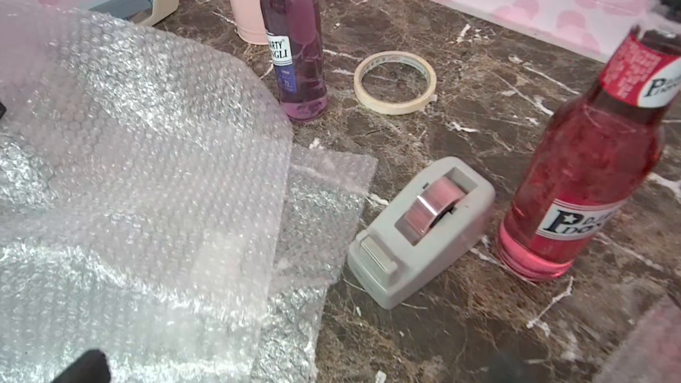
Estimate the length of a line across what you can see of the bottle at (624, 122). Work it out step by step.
Real size ≈ 4.7 cm
Endpoints: (585, 93), (661, 150)
Size in pixels = √((661 − 585)² + (150 − 93)²) = 95 px
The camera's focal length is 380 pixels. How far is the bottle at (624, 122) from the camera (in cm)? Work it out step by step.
Depth = focal length × real size / size in pixels = 380 × 4.7 / 95 = 18.8 cm
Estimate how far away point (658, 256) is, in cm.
29.6
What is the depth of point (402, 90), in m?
0.440
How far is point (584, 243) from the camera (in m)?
0.252
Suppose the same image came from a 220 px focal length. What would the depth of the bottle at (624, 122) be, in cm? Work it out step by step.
Depth = focal length × real size / size in pixels = 220 × 4.7 / 95 = 10.9 cm
